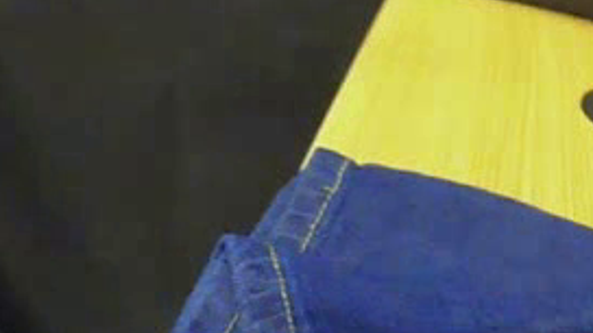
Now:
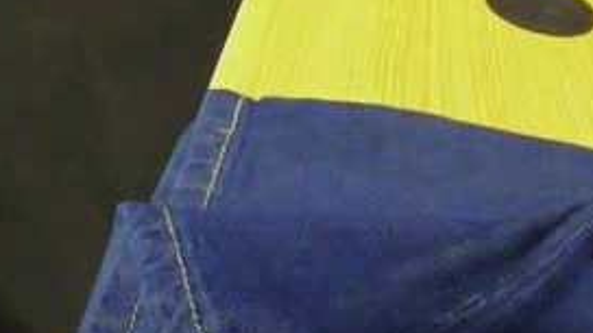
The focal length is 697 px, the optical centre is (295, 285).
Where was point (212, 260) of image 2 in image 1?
[314, 299]
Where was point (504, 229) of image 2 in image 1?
[590, 312]
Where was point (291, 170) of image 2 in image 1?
[385, 236]
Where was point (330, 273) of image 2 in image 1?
[425, 331]
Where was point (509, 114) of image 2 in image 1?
out of view
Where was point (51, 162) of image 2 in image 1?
[123, 203]
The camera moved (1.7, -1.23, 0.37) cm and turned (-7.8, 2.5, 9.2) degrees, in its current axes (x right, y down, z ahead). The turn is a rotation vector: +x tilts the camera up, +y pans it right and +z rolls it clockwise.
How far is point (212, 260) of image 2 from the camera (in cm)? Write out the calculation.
In image 1: (314, 299)
Lens distortion: small
Corrected for the turn = (314, 299) rotated by (7.8, -2.5, -9.2) degrees = (278, 203)
Shift in x = 278 - 212 = 66 px
Pixels from centre = 278 - 295 = -17 px
Depth = (focal length × move right - pixels from centre × move ahead) / shift = (697 × 1.7 - (-17) × 0.37) / 66 = (1184.9 - (-6.29)) / 66 = 1191.19 / 66 = 18.0 cm
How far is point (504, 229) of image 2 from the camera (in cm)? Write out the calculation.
In image 1: (590, 312)
Lens distortion: too large to triangulate
Depth ≈ 18.7 cm
